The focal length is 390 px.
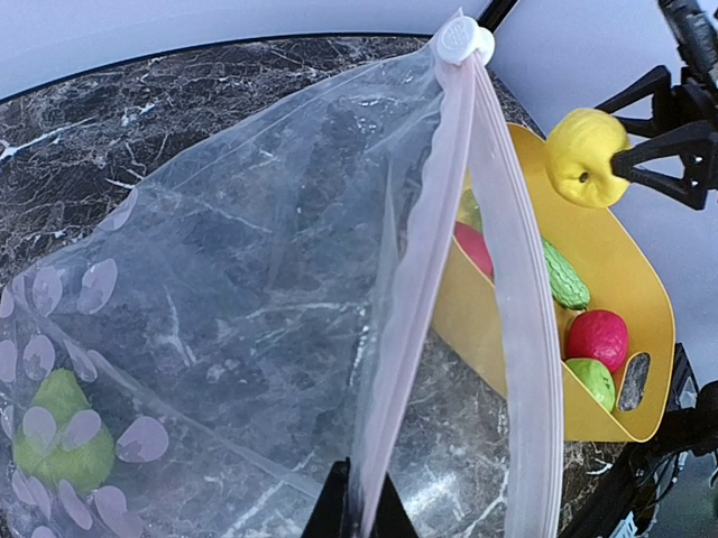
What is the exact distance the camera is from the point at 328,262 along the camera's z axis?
355 millimetres

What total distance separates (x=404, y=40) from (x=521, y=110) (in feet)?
0.77

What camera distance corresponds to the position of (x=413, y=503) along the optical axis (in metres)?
0.28

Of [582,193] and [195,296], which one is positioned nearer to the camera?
[582,193]

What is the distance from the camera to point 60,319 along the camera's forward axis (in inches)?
9.93

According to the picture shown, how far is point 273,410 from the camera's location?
0.28 m

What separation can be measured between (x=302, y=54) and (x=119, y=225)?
32.5cm

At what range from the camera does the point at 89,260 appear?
27.7cm

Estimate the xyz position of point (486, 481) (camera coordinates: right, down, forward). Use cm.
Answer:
(12.9, 19.9, 31.1)

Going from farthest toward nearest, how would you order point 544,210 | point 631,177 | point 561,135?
point 544,210, point 561,135, point 631,177

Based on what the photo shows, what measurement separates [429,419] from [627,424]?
0.20 m

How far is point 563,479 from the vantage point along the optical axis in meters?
0.34

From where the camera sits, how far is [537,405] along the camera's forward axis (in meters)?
0.09

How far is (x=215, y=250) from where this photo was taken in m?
0.33

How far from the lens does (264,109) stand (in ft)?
1.29

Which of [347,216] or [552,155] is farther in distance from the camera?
[347,216]

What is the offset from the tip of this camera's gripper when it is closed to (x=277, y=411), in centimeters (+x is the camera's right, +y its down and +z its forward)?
(-5.8, 5.5, 18.9)

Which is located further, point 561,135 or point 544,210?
point 544,210

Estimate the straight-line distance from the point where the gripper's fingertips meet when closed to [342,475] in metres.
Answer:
0.01

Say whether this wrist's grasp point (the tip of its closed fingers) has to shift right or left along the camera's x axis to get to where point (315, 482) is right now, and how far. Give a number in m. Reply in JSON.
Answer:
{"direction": "left", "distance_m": 0.029}

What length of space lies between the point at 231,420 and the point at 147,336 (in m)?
0.09

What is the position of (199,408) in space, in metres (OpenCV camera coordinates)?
(-0.113, 0.104, 0.263)

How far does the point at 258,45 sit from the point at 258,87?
90 mm

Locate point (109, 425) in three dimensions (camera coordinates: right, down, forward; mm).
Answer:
(-182, 118, 237)

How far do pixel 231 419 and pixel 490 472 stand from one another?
9.54 inches

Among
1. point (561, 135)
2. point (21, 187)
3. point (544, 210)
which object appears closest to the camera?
point (561, 135)

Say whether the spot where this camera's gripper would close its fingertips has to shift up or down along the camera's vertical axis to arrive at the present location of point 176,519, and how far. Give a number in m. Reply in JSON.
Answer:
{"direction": "down", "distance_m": 0.129}
